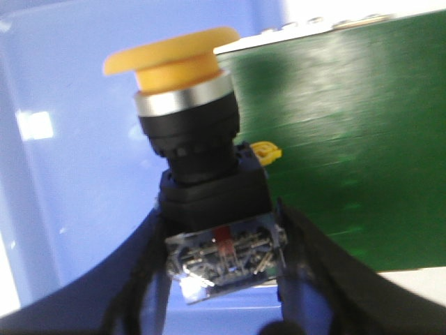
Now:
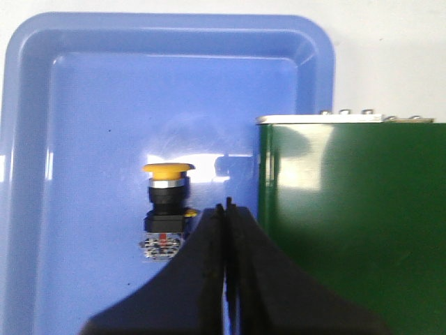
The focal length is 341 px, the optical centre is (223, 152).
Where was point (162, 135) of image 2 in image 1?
hidden
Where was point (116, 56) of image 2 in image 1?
out of view
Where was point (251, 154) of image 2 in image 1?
hidden
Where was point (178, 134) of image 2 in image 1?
hidden
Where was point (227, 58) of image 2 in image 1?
out of view
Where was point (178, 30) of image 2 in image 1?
out of view
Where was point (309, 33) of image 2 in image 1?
out of view
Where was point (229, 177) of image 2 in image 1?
hidden
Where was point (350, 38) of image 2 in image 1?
out of view
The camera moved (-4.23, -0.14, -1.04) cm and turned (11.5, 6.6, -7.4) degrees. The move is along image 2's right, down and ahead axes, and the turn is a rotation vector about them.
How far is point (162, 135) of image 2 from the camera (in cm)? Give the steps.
Same point in image 1: hidden, so can't triangulate
Estimated depth ≈ 28.8 cm
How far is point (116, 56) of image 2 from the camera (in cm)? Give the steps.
Same point in image 1: out of view, so can't triangulate
Estimated depth ≈ 28.8 cm
